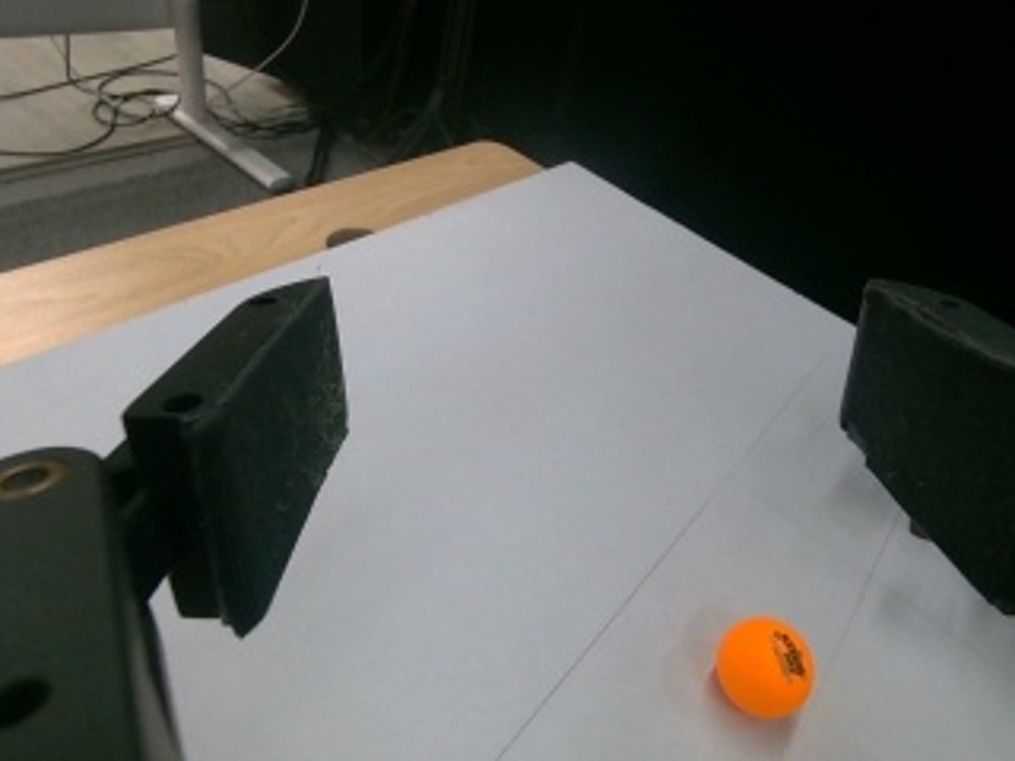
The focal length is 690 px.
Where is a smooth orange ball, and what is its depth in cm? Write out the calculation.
Position in the image: (762, 657)
Edges: (732, 700), (797, 635)
Size in pixels = √((797 - 732)² + (700 - 635)²) = 92 px
Real size ≈ 3.8 cm
Depth = focal length × real size / size in pixels = 690 × 3.8 / 92 = 28.5 cm
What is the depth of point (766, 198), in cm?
131.8
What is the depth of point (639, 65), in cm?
139.5
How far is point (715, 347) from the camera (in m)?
0.509
